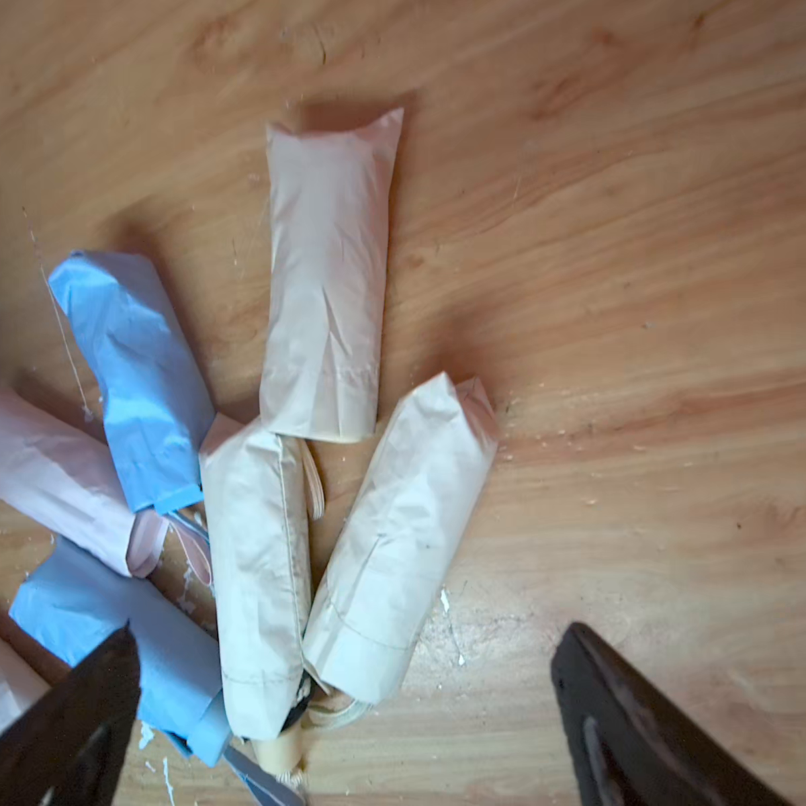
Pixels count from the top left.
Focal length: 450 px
What move in the plane perpendicular to the gripper's axis makes the tool tip face the cream fabric seen at x=328, y=169 head-on? Use inches. No need to be exact. Tell me briefly.
1 in left and 3 in up.
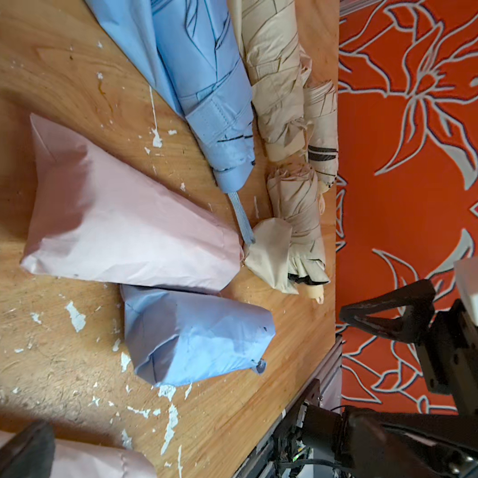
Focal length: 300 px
What move in the plane perpendicular to the gripper's axis makes the tool tip face the sleeved blue umbrella seen at x=174, y=36 head-on? Use inches. No need to be exact. Tell me briefly.
1 in left and 5 in up.
